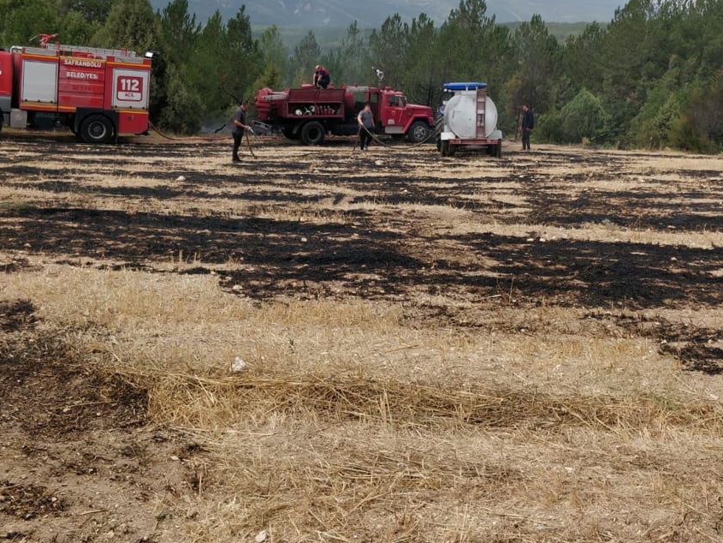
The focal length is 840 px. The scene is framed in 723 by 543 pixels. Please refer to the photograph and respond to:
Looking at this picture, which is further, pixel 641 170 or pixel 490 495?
pixel 641 170

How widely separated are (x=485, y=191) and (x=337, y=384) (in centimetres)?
1201

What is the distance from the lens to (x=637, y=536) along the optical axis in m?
3.81

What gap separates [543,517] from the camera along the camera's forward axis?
395 centimetres

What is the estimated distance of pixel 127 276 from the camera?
836 centimetres

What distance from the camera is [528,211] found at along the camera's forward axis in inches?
555

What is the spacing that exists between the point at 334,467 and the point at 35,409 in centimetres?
196

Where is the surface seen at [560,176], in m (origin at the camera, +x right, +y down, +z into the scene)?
(4.93, -2.35, 20.70)

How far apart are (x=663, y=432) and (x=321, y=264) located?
5031 millimetres

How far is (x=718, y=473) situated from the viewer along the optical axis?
175 inches

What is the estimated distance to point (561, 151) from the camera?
34.3 metres

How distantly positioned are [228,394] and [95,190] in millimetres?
10668

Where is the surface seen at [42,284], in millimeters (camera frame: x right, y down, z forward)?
(-2907, 121, 7812)

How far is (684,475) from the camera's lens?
4401mm

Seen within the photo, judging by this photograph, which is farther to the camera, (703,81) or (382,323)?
(703,81)

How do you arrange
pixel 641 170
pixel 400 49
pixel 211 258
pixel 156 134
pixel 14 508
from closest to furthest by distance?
pixel 14 508 < pixel 211 258 < pixel 641 170 < pixel 156 134 < pixel 400 49

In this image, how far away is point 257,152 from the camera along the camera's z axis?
27.0 m

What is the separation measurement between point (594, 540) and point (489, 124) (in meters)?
24.5

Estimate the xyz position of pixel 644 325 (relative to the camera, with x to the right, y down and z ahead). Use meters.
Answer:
(2.43, 0.47, 7.10)

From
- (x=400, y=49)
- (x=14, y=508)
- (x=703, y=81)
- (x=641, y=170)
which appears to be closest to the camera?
(x=14, y=508)

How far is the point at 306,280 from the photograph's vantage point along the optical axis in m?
8.52

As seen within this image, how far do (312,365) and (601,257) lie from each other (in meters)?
5.28
